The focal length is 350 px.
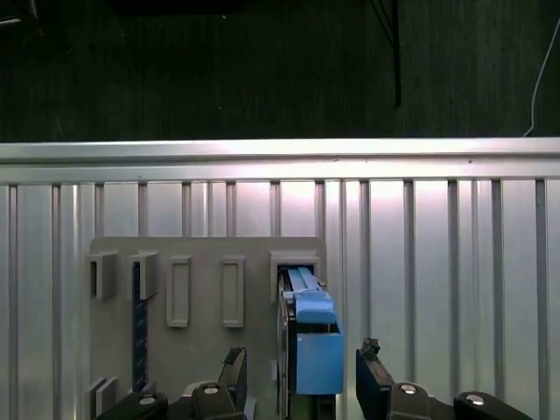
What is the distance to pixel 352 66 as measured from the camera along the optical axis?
1105mm

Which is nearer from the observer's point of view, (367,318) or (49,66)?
(367,318)

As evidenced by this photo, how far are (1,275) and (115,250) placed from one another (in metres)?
0.109

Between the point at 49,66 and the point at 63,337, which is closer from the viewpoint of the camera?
the point at 63,337

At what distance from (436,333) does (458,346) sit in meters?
0.023

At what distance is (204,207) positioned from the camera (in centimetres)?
30.8

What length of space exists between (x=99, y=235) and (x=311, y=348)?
240mm

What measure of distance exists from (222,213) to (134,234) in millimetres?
81

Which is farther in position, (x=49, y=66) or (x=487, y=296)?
(x=49, y=66)

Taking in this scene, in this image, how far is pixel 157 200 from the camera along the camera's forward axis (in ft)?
1.011

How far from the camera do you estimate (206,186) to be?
12.16 inches

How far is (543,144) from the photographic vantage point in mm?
308

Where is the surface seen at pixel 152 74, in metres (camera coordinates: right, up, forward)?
(-0.407, 0.443, 1.096)

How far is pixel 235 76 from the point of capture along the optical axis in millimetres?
1098

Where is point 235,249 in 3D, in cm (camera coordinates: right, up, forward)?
(-3.8, -3.1, 29.9)

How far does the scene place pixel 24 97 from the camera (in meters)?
1.101

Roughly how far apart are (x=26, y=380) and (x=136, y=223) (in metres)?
0.172

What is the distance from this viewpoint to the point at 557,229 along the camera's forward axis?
1.010 ft

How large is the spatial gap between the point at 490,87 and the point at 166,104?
1.051 metres

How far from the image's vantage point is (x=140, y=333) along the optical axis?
0.285 meters

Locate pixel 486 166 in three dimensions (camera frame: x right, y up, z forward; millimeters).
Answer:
(185, 42, 309)
